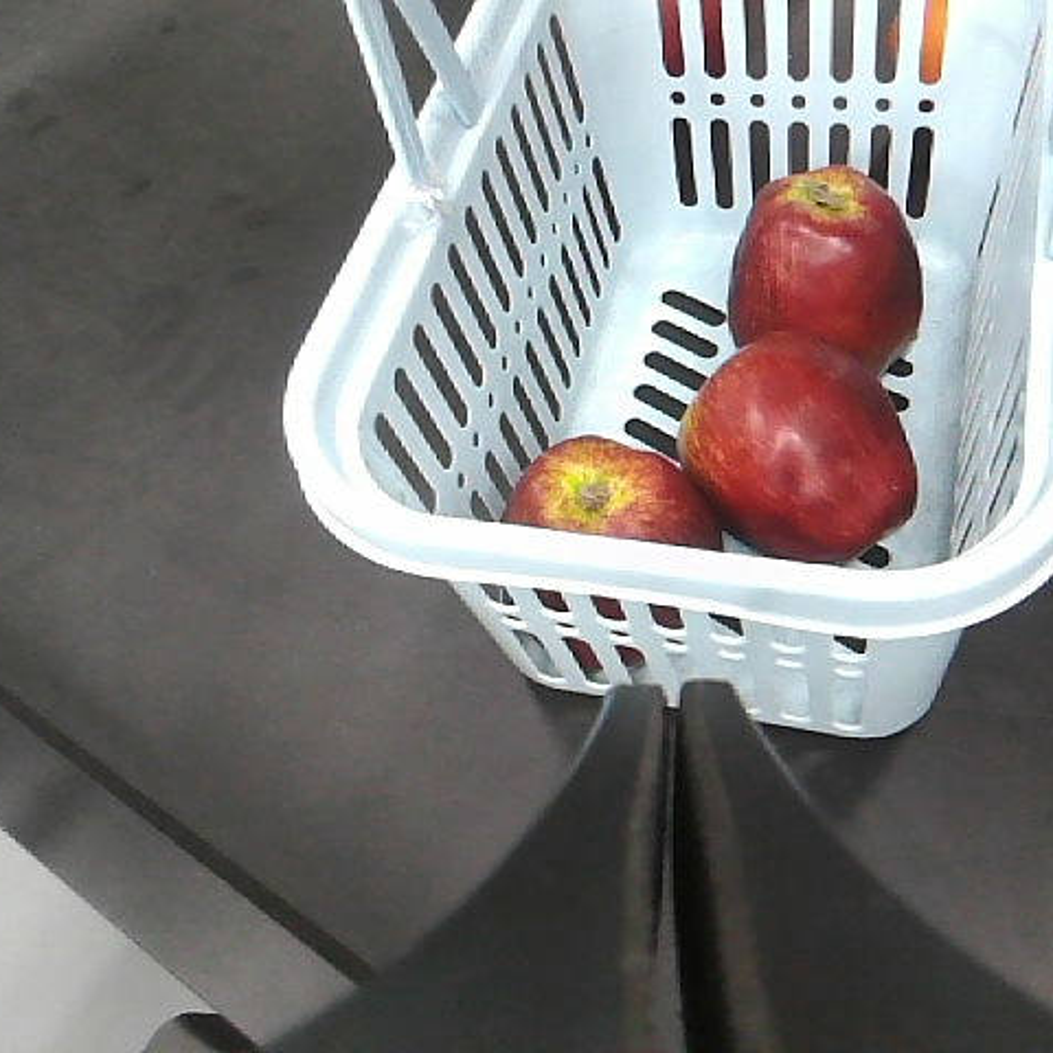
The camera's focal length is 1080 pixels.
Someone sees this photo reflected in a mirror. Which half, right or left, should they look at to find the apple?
Left.
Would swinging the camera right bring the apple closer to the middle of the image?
Yes.
